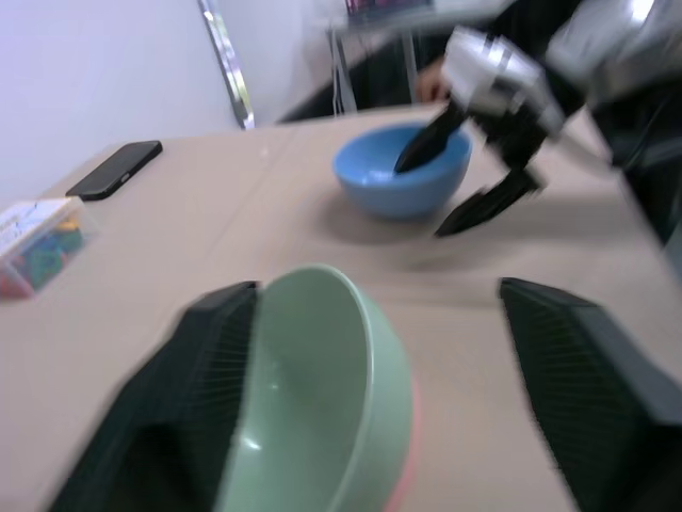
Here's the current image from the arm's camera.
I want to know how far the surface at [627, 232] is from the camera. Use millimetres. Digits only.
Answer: 343
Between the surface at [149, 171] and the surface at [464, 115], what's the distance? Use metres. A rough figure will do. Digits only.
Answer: 0.54
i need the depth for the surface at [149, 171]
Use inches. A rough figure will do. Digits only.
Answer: 27
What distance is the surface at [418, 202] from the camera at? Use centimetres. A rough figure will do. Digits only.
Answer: 37
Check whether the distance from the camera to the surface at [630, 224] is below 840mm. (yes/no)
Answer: yes
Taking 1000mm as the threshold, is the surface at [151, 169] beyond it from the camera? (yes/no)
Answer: no
